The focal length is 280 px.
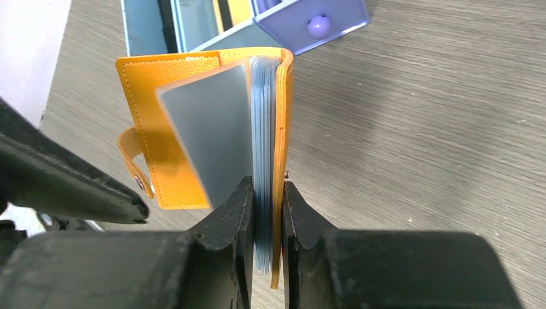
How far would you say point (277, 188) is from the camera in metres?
0.106

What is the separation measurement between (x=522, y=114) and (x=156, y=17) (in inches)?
13.85

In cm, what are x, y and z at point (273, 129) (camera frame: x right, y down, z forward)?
(0.0, -0.9, 9.9)

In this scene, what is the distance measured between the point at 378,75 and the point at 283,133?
173 millimetres

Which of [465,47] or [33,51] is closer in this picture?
[465,47]

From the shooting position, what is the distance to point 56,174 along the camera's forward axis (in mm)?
95

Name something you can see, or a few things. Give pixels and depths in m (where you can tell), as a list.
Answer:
- pale grey card leaf (207,128)
- orange card holder (148,121): 0.164 m

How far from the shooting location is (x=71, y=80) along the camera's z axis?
0.464 meters

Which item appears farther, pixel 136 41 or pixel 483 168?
pixel 136 41

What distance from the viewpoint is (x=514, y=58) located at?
0.643ft

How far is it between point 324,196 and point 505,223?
134 millimetres

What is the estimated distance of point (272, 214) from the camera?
0.366ft

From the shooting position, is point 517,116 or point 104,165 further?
point 104,165

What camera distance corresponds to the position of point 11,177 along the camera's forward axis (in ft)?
0.338

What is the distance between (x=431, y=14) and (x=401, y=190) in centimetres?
14.4

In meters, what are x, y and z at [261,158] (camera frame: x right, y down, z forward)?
(-0.005, 0.001, 0.104)

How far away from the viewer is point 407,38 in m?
0.228

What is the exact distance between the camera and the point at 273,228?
11.2cm
